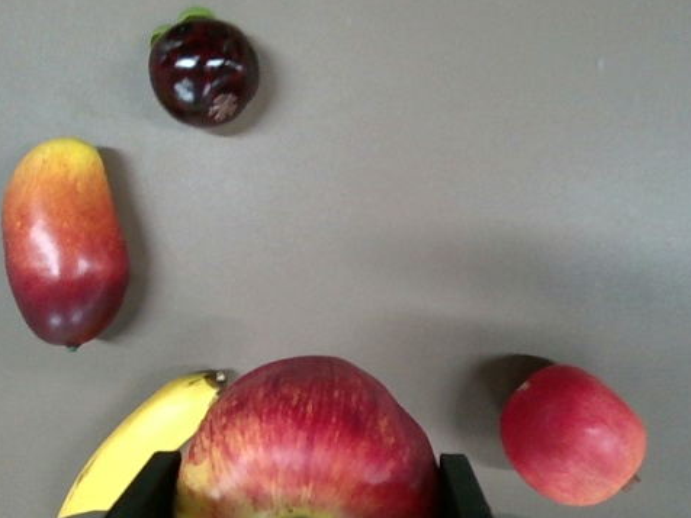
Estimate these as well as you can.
Coming at the banana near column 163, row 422 from the side opposite the apple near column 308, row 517: is that the right or left in the camera image?

Left.

Suppose you trimmed away the left half of the picture. Would most of the banana remain?

No.

With x increasing to the right across the image, is the x-coordinate of the apple greater than that of the glossy dark-maroon fruit near column 202, row 57?

Yes.

Suppose a cable pulls the apple and the glossy dark-maroon fruit near column 202, row 57 toward the lens at the same speed. Does the glossy dark-maroon fruit near column 202, row 57 arrive first?

No.

If a gradient fades the image to black at its bottom edge, which of the glossy dark-maroon fruit near column 202, row 57 or the apple would be dimmed more?

The apple.

